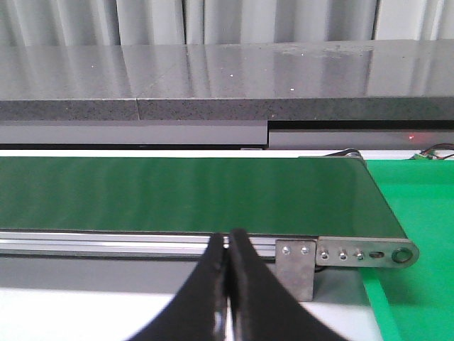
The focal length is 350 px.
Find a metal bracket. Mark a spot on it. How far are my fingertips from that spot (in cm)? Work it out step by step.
Where the fingertips would meet: at (233, 258), depth ≈ 11.7 cm
Metal bracket: at (295, 255), depth ≈ 29.8 cm
Ahead = object depth − fingertip depth = 29.8 − 11.7 = 18.1 cm
Right of the fingertips ≈ 5.7 cm
Down from the fingertips ≈ 4.7 cm
Distance = √(ahead² + right² + down²) = √(18.1² + 5.7² + 4.7²) = 19.5 cm
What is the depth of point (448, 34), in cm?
107.7
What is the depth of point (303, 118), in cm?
57.6
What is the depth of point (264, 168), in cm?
40.5
